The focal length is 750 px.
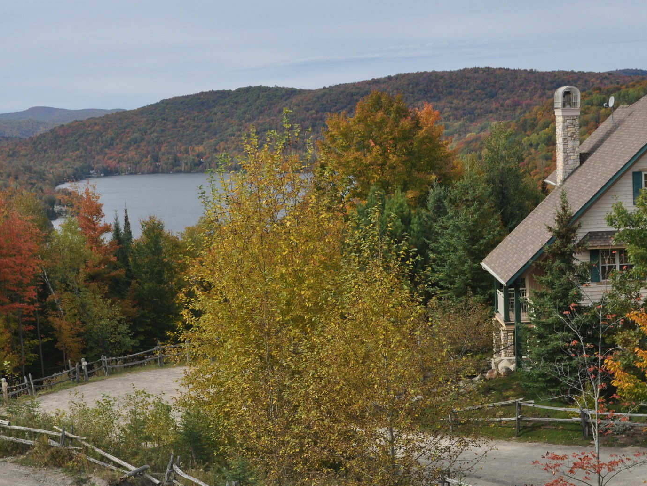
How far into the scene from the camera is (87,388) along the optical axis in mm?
36024

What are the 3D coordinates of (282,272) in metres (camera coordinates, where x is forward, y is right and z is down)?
(19.67, -1.07, 0.77)

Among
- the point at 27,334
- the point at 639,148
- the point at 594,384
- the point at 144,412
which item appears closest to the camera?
the point at 594,384

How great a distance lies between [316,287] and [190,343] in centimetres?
414

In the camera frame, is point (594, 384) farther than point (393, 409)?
Yes

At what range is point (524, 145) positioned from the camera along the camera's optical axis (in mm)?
77172

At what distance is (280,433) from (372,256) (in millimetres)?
11214

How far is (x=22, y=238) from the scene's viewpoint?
4810 centimetres

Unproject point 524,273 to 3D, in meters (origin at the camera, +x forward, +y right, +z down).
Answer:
(28.59, 7.68, 1.16)

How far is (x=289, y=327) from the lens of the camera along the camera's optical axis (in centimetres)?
1933

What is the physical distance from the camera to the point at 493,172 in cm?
4490

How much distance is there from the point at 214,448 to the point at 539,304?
11410mm

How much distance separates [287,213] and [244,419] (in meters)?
7.10

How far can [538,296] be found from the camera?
2516 centimetres

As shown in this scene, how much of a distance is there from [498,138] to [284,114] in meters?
29.4

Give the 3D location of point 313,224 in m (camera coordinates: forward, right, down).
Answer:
(21.65, -0.29, -0.53)

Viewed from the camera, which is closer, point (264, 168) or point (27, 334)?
point (264, 168)

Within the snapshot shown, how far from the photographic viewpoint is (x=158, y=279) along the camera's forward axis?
189 ft

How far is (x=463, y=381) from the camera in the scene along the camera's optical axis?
17.4m

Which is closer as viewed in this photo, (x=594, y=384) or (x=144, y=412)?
(x=594, y=384)

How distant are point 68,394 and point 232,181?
1724 centimetres

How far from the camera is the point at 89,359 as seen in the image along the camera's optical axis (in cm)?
5225

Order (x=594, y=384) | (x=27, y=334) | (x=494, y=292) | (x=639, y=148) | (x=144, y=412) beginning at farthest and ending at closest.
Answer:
(x=27, y=334) → (x=494, y=292) → (x=639, y=148) → (x=144, y=412) → (x=594, y=384)
